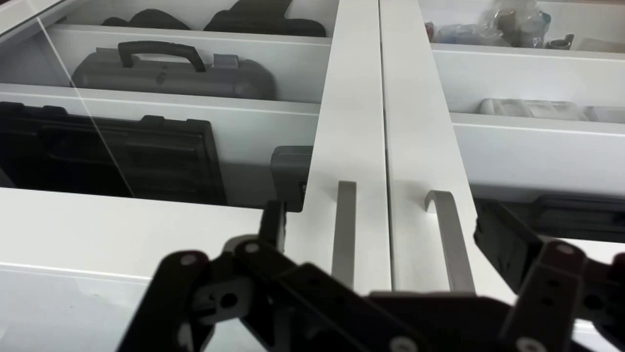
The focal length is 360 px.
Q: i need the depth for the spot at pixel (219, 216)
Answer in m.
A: 0.265 meters
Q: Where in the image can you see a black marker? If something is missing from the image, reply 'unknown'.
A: unknown
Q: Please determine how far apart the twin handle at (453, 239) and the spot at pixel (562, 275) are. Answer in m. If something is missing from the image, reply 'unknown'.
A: 0.134 meters
